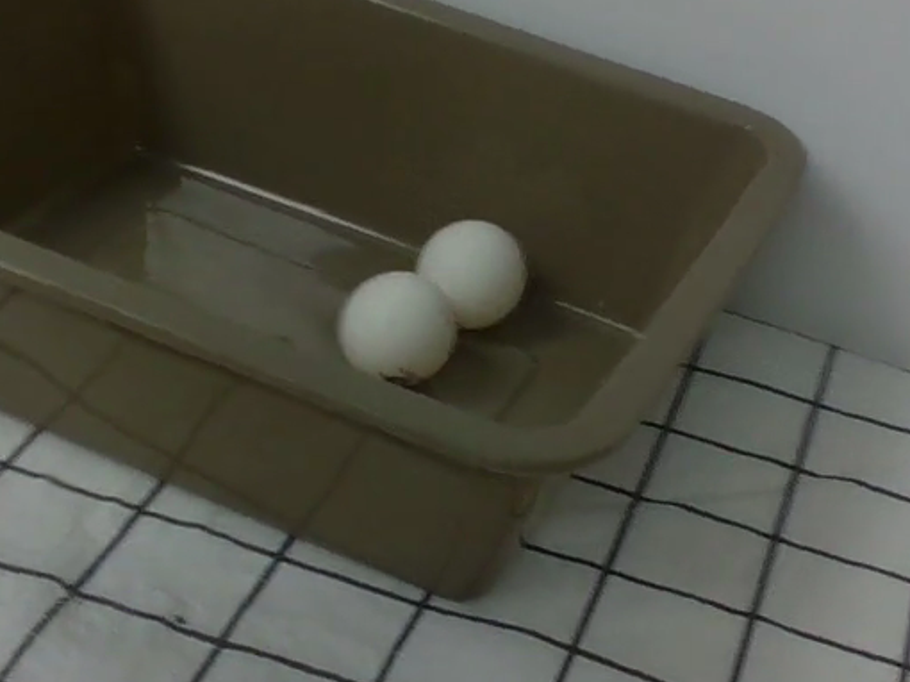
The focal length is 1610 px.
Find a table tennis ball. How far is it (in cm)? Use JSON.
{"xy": [470, 259], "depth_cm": 58.5}
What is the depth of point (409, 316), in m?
0.551
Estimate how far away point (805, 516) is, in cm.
54.9
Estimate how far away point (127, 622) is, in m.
0.474
